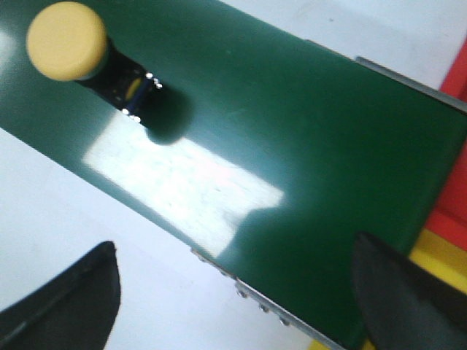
The side of the gripper that the yellow button is on is the left.
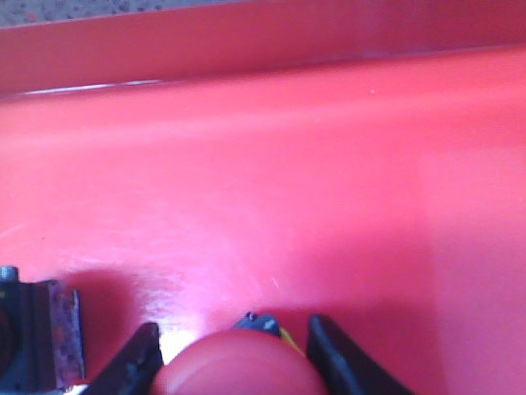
The side of the gripper that the red tray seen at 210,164 is on is the left.
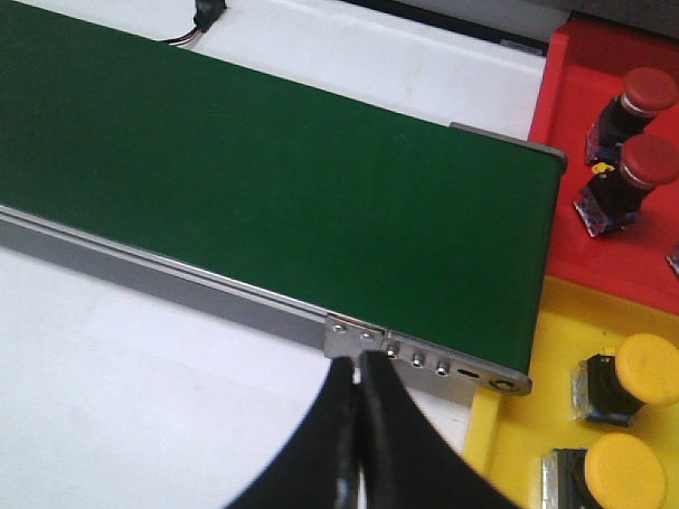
The side of the gripper that the yellow button seen at 624,473 is on is the right.
